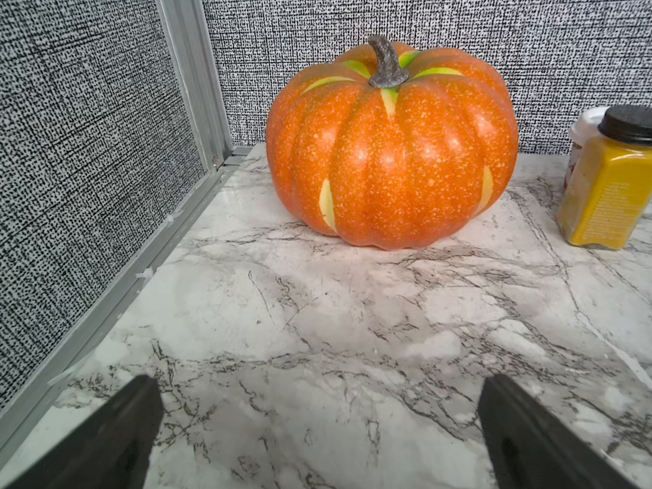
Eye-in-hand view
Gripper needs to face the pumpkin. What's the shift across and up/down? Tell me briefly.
It needs 5.4 cm right and 2.4 cm up.

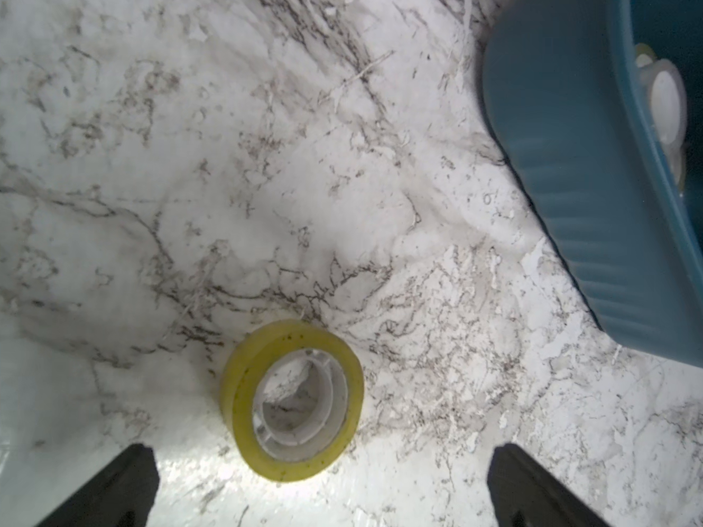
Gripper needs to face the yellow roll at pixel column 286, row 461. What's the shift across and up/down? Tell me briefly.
It needs 1.0 cm left and 1.8 cm down.

